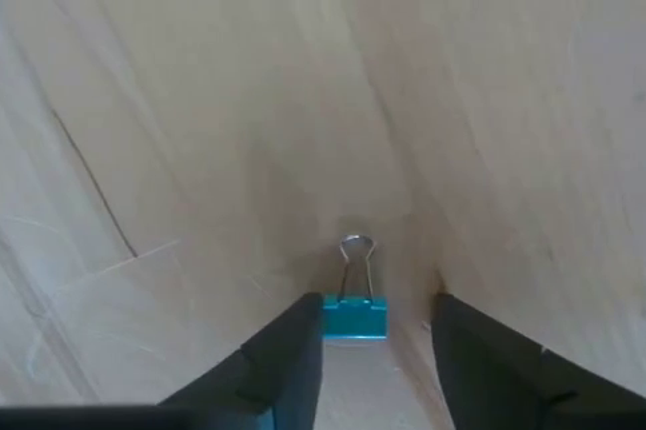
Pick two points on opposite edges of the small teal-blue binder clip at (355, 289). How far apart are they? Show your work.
Real span ≈ 2.1 cm
Edge pixels: (355, 235), (355, 338)
Span in the image = 338 - 235 = 103 px
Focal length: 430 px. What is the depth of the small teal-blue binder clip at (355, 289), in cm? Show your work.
Distance = focal length × real span / span in the image = 430 × 2.1 / 103 = 8.8 cm
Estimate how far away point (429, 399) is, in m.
0.10
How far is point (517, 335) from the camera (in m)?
0.08
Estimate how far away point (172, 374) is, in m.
0.10
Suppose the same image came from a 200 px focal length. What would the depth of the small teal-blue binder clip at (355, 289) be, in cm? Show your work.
Distance = focal length × real span / span in the image = 200 × 2.1 / 103 = 4.1 cm
